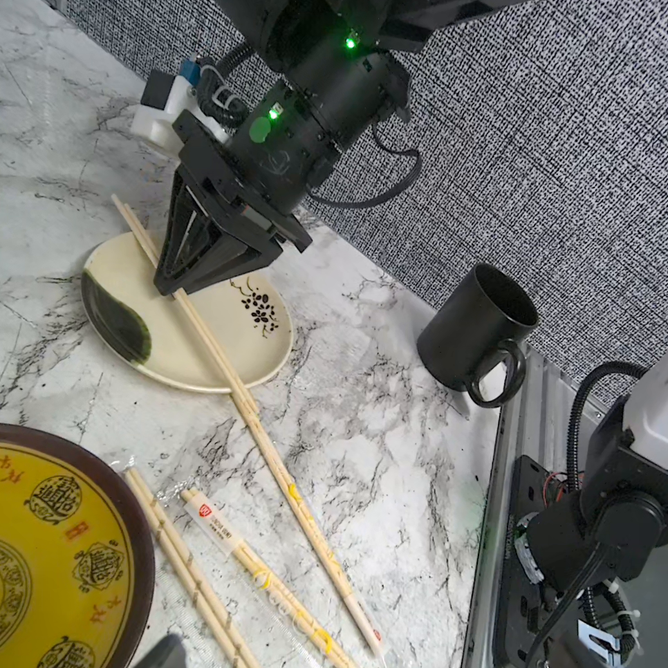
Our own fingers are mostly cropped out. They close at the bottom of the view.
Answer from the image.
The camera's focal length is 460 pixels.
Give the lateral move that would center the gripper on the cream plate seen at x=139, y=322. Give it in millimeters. 151 millimetres to the left
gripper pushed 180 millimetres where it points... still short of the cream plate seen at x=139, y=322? yes
